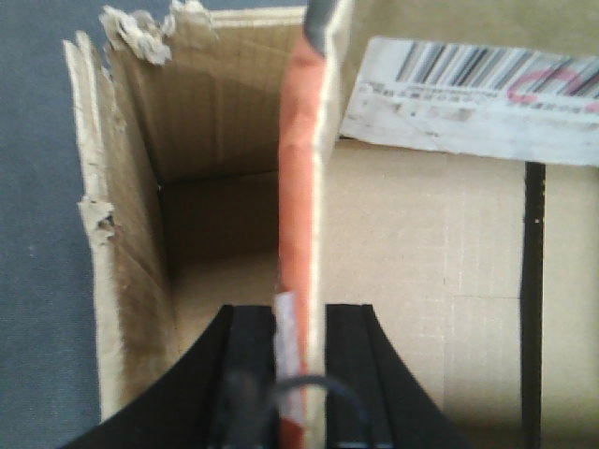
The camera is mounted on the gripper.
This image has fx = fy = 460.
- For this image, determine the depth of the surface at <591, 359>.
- Roughly 25.6 cm.
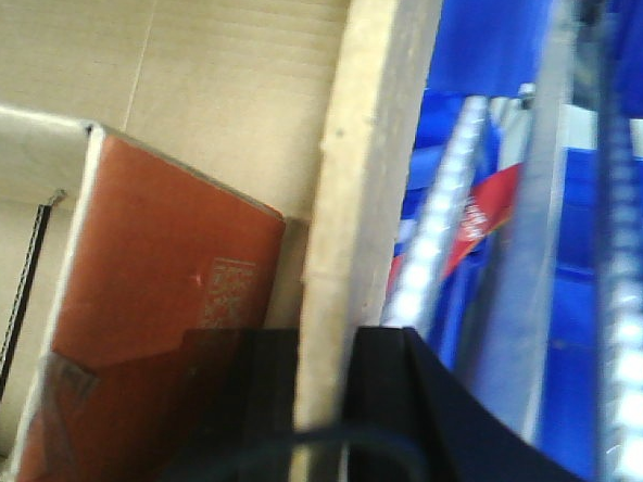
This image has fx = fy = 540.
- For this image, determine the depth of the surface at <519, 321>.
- Roughly 36.6 cm.
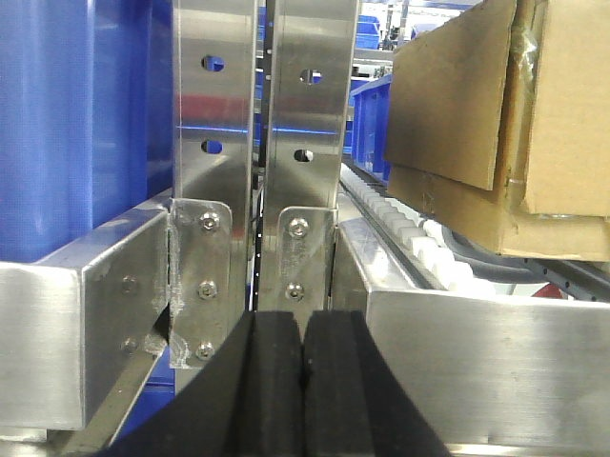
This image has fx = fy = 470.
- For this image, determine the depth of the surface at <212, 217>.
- Roughly 28.7 cm.
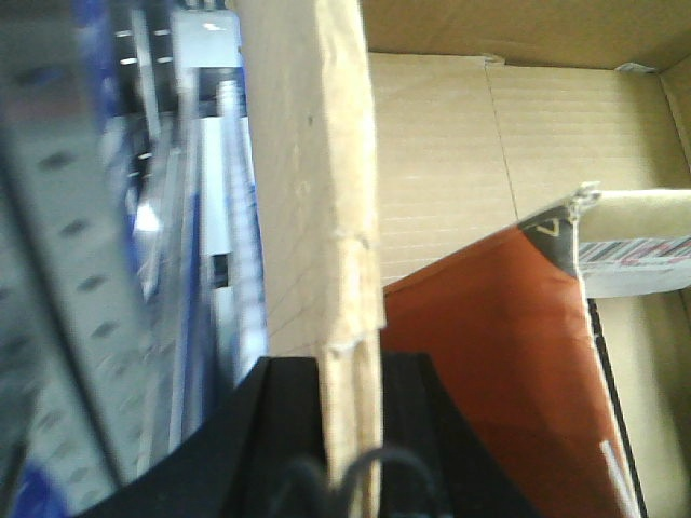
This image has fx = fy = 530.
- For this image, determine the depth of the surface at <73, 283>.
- Roughly 32.2 cm.
